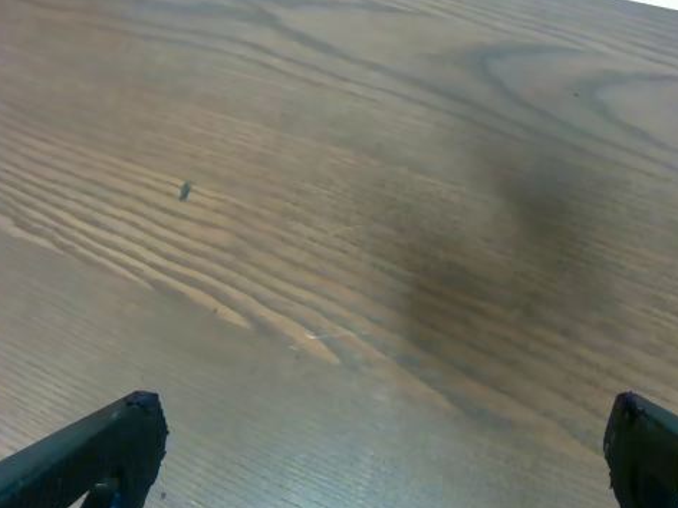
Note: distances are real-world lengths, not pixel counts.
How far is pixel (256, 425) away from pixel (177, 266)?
Just about 12.2cm.
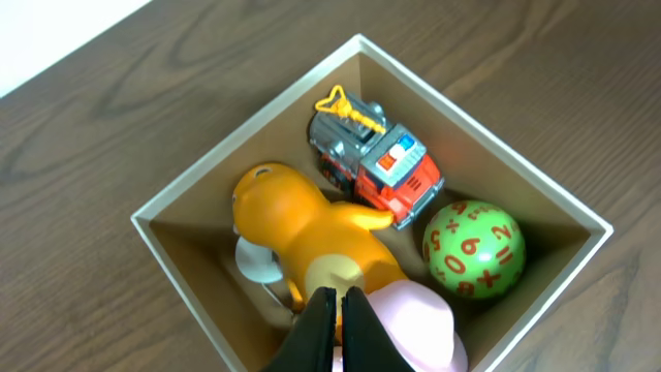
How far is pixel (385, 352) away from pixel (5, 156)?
Just about 46.8cm.
